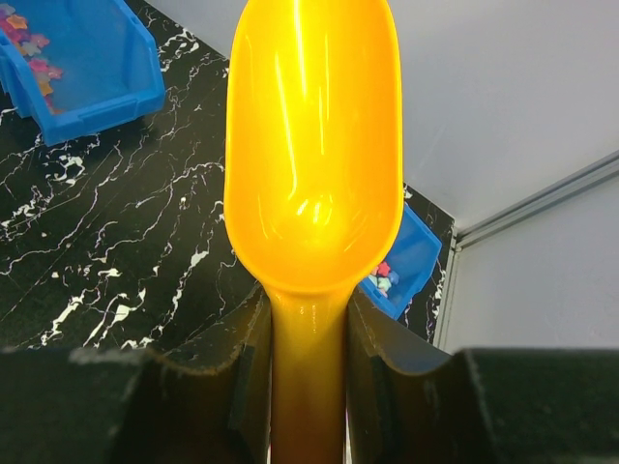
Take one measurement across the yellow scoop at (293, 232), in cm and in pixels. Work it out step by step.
Real size ≈ 5.0 cm
Edges: (227, 232), (396, 232)
Apparent size = 396 - 227 = 169 px
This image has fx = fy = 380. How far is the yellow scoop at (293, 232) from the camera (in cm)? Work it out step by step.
Depth = focal length · real size / apparent size = 380 · 5.0 / 169 = 11.2 cm
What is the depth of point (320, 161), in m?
0.121
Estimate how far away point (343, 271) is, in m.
0.111
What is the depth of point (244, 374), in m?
0.077
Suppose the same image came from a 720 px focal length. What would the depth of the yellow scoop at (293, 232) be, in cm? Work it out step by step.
Depth = focal length · real size / apparent size = 720 · 5.0 / 169 = 21.3 cm
